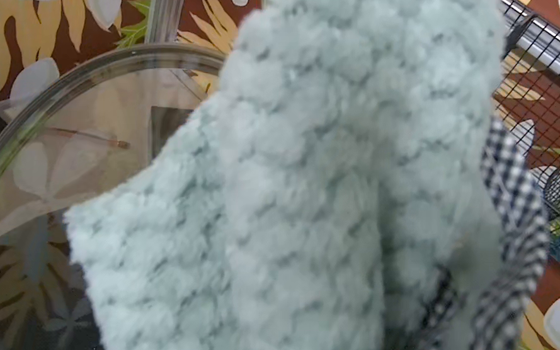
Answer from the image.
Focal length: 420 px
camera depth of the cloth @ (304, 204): 69 millimetres
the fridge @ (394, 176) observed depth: Not visible
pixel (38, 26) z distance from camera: 627 millimetres
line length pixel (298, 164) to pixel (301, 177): 2 millimetres
